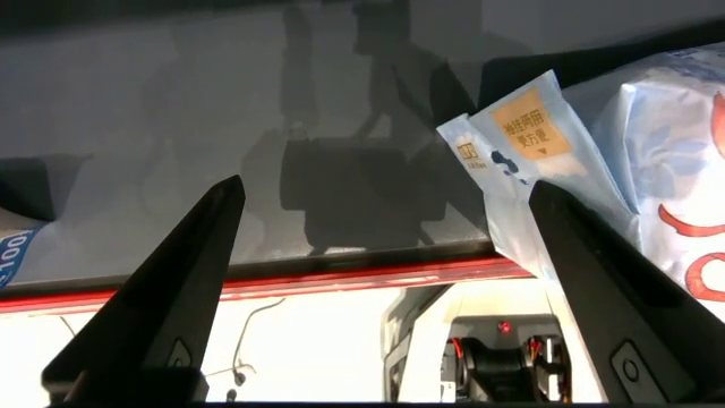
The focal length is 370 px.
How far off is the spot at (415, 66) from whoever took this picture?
The spot at (415, 66) sits about 0.19 m away.
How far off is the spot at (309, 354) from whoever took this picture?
The spot at (309, 354) sits about 1.17 m away.
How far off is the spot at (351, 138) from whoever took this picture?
The spot at (351, 138) sits about 0.19 m away.
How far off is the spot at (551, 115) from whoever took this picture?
The spot at (551, 115) sits about 0.11 m away.
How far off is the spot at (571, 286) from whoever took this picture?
The spot at (571, 286) sits about 0.11 m away.
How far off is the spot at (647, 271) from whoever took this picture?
The spot at (647, 271) sits about 0.09 m away.
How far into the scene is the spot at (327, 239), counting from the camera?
Around 0.20 m.
